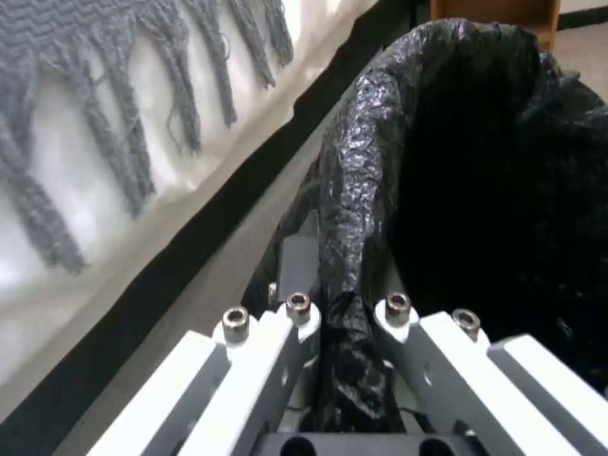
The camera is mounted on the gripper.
The picture puts the spot at (273,43) at a depth of 35.0 cm.
Taking depth into account, the spot at (588,178) and the spot at (544,97) are 3.8 cm apart.
The picture puts the spot at (481,171) at a depth of 17.1 cm.
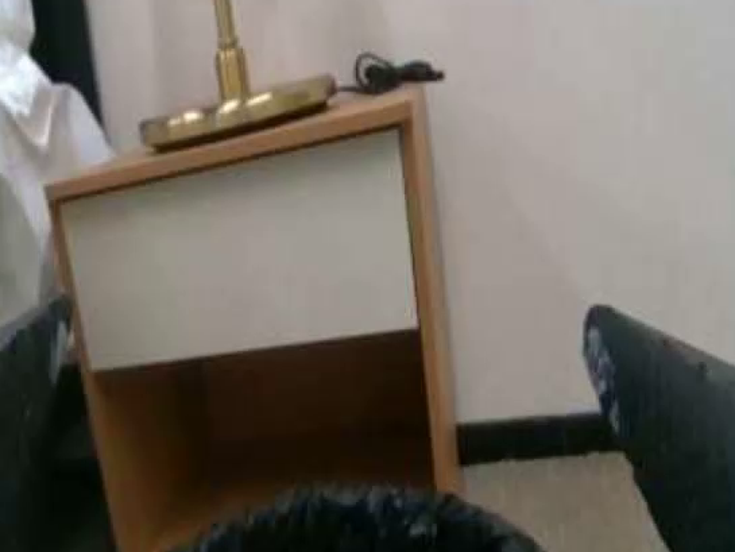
The picture puts the spot at (217,494) at a depth of 87.9 cm.
Taking depth into account, the spot at (507,392) and the spot at (502,108) are 29.8 cm apart.
The picture puts the spot at (502,108) at a depth of 90.1 cm.
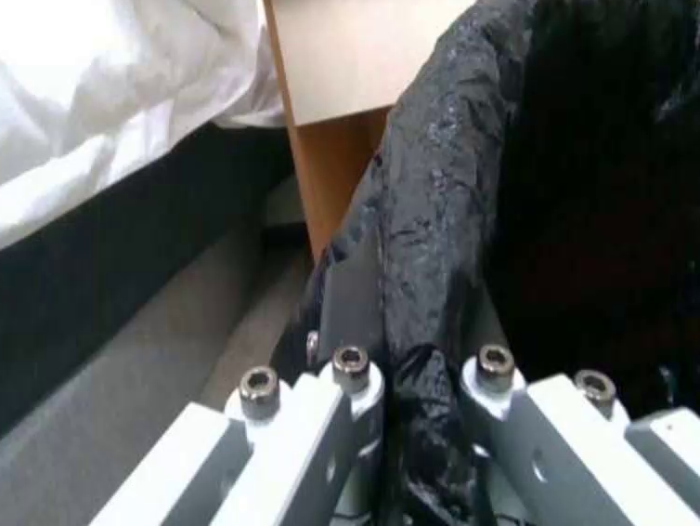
The picture puts the spot at (66,14) at a depth of 37.6 cm.
Taking depth into account, the spot at (66,14) and the spot at (306,32) are 30.4 cm apart.
The picture puts the spot at (380,31) at a depth of 57.4 cm.
